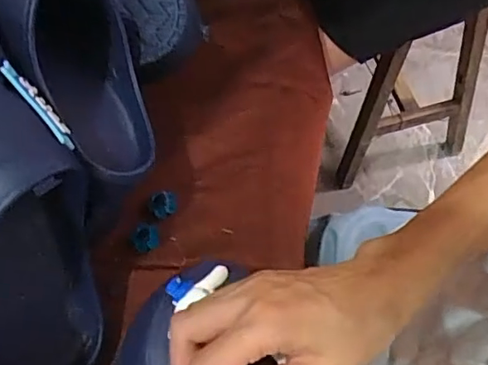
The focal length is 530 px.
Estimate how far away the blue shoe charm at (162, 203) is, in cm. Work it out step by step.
Edge pixels: (162, 191), (162, 220)
Physical size: about 2.5 cm
Apparent size = 220 - 191 = 29 px
Depth = focal length * physical size / apparent size = 530 * 2.5 / 29 = 45.7 cm
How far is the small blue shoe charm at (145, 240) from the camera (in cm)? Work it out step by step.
Edge pixels: (144, 222), (144, 253)
Physical size: about 2.6 cm
Apparent size = 253 - 222 = 31 px
Depth = focal length * physical size / apparent size = 530 * 2.6 / 31 = 44.5 cm
